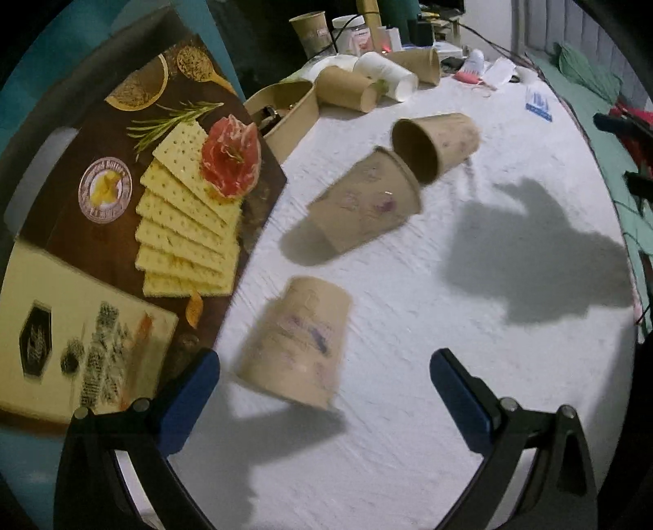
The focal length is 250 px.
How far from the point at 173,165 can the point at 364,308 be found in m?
0.194

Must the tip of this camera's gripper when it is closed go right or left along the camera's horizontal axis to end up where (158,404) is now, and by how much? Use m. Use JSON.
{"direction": "left", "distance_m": 0.056}

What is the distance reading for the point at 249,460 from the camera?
0.606 ft

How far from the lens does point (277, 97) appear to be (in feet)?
1.085

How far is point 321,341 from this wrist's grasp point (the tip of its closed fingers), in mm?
31

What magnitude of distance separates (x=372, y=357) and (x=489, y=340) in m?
0.103

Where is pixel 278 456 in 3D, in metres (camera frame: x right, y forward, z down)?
(-0.040, 0.182, 0.160)

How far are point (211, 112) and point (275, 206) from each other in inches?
5.49

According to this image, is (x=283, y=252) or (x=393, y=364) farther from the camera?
(x=283, y=252)

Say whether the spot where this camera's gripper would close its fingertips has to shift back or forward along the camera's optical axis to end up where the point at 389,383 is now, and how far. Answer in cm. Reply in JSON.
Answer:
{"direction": "forward", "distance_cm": 5.4}

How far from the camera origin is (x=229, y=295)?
24.3cm

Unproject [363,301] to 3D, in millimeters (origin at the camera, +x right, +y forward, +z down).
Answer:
(35, 216, 20)

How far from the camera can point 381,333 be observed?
20.2cm

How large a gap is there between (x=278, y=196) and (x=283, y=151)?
71 millimetres

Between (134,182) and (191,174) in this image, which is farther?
(191,174)

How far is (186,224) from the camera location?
176mm

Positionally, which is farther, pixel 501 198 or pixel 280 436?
pixel 501 198

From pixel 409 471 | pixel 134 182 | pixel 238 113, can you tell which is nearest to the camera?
pixel 134 182

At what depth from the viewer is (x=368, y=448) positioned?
168 mm

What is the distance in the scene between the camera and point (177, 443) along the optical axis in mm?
63

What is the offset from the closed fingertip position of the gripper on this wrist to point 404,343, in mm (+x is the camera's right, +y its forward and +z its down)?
(67, 63, 18)

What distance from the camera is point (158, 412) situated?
0.060 m

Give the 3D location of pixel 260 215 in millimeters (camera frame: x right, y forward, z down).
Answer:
(-68, 262, -68)

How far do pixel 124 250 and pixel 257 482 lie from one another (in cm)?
22.8

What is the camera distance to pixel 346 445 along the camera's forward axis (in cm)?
17.3

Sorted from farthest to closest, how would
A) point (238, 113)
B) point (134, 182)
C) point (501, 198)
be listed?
point (501, 198) > point (238, 113) > point (134, 182)

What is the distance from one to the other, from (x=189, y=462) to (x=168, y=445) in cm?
22.4
